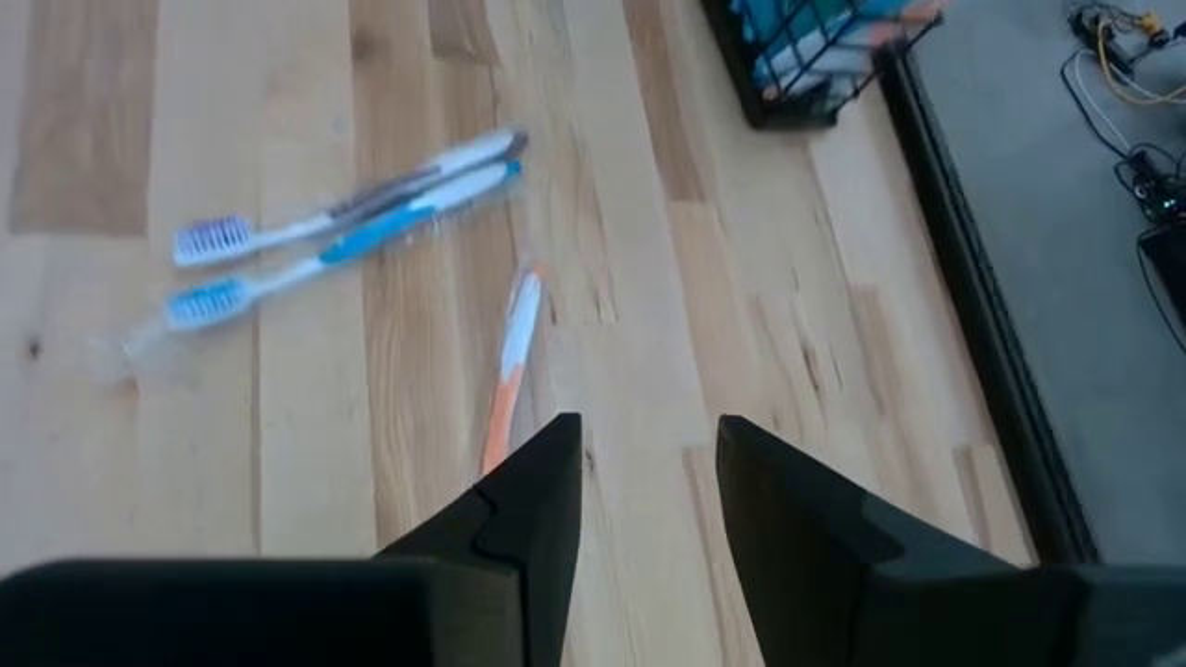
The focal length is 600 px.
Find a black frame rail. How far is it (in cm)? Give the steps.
Pixel: (964, 278)
Endpoints: (961, 321), (1004, 305)
Span in pixels = √((1004 − 961)² + (321 − 305)²) = 46 px
Physical span ≈ 3.1 cm
Depth = focal length × physical span / span in pixels = 600 × 3.1 / 46 = 40.4 cm
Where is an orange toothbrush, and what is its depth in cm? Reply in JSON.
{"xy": [510, 362], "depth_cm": 30.0}
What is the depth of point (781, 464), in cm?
8.2
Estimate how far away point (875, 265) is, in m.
0.421
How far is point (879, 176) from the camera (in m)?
0.453
